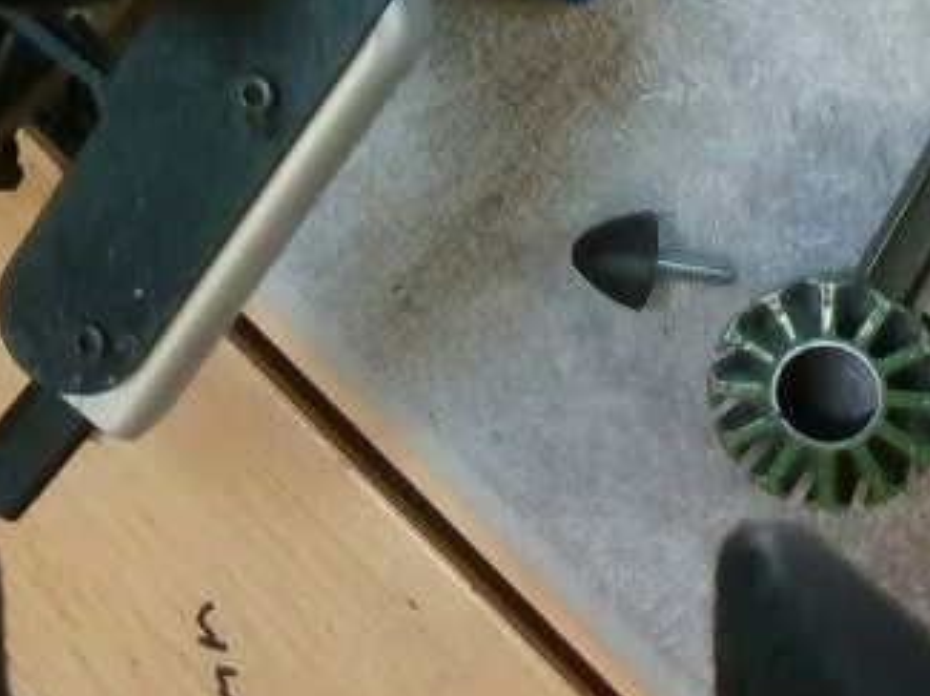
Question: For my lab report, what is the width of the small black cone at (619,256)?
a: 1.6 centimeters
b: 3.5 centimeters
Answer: a

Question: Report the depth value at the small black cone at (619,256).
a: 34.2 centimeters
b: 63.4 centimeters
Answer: a

